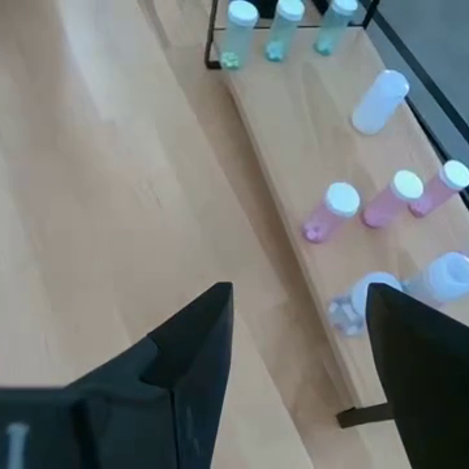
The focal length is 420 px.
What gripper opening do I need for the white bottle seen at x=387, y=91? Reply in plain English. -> The white bottle seen at x=387, y=91 is approximately 34 millimeters in width.
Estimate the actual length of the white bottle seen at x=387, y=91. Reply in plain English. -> A ruler laid along the white bottle seen at x=387, y=91 would read about 67 millimeters.
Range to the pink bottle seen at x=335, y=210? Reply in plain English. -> The camera sees the pink bottle seen at x=335, y=210 at a depth of 317 millimeters.
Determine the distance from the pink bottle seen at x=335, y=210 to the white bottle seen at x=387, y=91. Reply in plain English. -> distance from the pink bottle seen at x=335, y=210 to the white bottle seen at x=387, y=91 is roughly 155 millimeters
